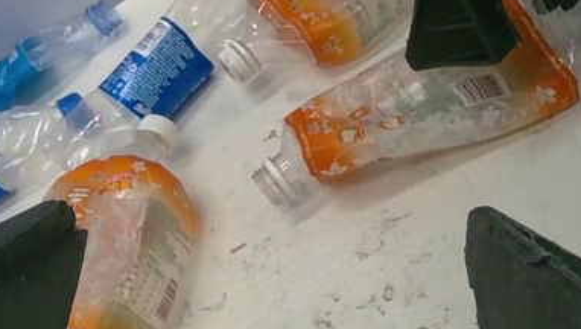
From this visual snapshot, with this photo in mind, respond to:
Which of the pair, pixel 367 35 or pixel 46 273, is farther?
pixel 367 35

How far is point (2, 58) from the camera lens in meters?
0.640

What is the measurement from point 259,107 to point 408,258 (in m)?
0.182

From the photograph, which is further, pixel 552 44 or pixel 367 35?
pixel 367 35

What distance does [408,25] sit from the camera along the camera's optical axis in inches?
19.59

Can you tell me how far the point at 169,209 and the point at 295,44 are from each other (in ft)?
0.526

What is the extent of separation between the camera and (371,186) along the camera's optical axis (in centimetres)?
43.1

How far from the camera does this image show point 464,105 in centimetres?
40.7

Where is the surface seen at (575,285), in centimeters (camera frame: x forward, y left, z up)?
(9.5, -4.1, -1.7)

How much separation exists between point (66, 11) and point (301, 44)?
0.308 meters

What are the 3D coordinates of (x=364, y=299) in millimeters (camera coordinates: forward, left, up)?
(390, -43, -79)

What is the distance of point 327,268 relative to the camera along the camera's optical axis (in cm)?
41.1

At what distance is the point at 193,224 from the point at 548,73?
0.250 meters

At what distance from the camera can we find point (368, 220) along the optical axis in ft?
1.372

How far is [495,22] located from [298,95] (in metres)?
0.196

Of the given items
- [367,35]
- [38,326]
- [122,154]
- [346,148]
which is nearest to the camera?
[38,326]

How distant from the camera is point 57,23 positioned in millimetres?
619

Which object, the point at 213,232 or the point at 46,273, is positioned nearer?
the point at 46,273

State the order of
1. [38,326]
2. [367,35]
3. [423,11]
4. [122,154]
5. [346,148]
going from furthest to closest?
[367,35] > [122,154] > [346,148] > [423,11] > [38,326]

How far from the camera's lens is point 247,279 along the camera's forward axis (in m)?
0.429

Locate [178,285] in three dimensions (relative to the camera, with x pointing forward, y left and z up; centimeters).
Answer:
(42.7, 7.2, -7.7)

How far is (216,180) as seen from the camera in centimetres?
48.8

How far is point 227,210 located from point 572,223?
0.226 metres
